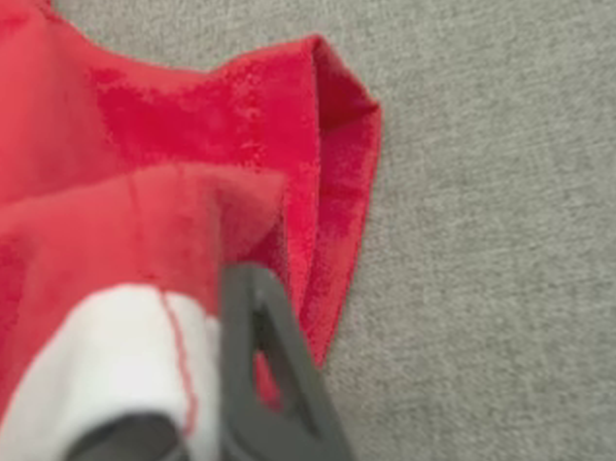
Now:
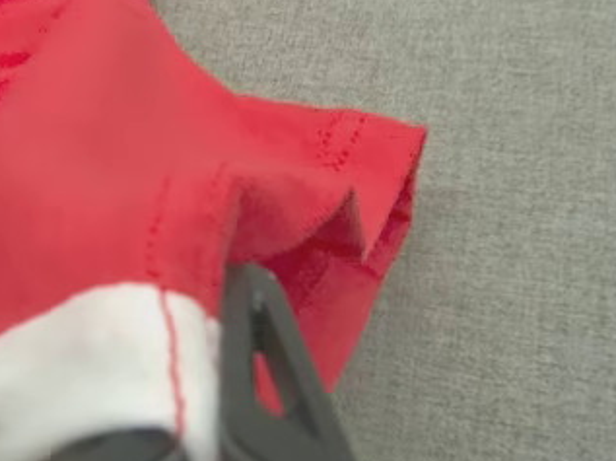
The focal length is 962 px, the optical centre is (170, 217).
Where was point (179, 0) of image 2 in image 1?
[82, 1]
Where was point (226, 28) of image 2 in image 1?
[135, 7]
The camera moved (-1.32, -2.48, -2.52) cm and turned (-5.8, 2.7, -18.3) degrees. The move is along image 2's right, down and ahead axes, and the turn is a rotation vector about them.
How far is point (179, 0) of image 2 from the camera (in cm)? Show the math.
In image 1: (82, 1)
Lens distortion: small
Without the rotation = (82, 1) rotated by (5.8, -2.7, 18.3) degrees = (124, -128)
Disparity in y = -128 - 0 = -128 px
Pixels from centre = -128 - 217 = -345 px
Depth = (focal length × move down - pixels from centre × move ahead) / disparity = (962 × (-2.48) - (-345) × (-2.52)) / (-128) = (-2385.76 - 869.4) / (-128) = -3255.16 / (-128) = 25.4 cm
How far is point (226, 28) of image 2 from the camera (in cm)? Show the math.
In image 1: (135, 7)
Lens distortion: small
Without the rotation = (135, 7) rotated by (5.8, -2.7, 18.3) degrees = (174, -104)
Disparity in y = -104 - 28 = -132 px
Pixels from centre = -104 - 217 = -321 px
Depth = (focal length × move down - pixels from centre × move ahead) / disparity = (962 × (-2.48) - (-321) × (-2.52)) / (-132) = (-2385.76 - 808.92) / (-132) = -3194.68 / (-132) = 24.2 cm
